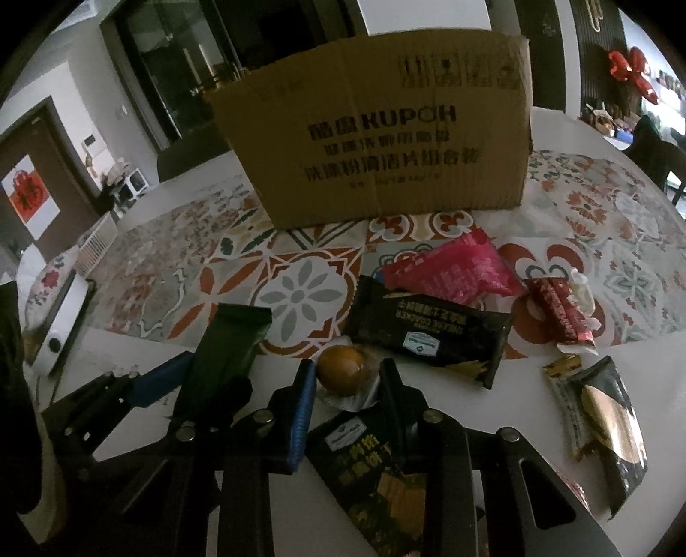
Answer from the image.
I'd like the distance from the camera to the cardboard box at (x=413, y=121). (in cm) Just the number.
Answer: 14.5
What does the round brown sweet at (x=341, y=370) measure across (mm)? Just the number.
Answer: 24
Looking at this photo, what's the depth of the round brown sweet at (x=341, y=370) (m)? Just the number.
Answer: 0.117
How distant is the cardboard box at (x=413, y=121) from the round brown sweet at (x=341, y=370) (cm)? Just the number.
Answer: 16.0
